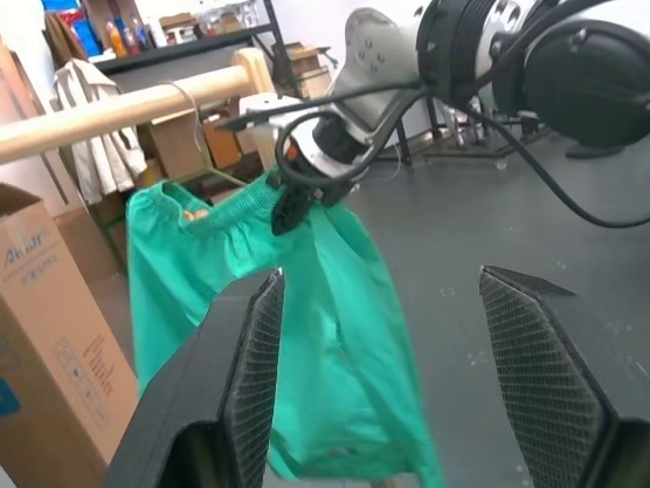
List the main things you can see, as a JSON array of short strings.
["green shorts", "robot arm", "black gripper fingers", "wooden rail", "cardboard boxes", "black cable", "shelf with items", "cream-coloured cloth", "grey floor"]
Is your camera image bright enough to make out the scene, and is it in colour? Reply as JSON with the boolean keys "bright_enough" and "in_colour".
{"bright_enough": true, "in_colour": true}
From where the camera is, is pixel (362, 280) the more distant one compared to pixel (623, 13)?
yes
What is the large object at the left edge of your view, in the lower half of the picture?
A cardboard box
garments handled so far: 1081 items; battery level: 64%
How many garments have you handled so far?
1081 items
